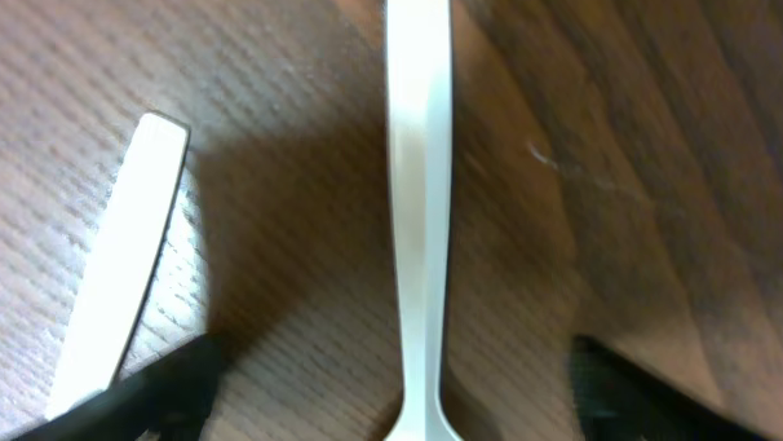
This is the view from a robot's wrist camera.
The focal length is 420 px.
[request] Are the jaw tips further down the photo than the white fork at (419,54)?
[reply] Yes.
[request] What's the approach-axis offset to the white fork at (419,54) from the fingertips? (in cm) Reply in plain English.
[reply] Close to 0.9 centimeters.
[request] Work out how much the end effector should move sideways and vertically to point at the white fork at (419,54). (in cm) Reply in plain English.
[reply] 0.6 centimeters to the right and 6.4 centimeters up.
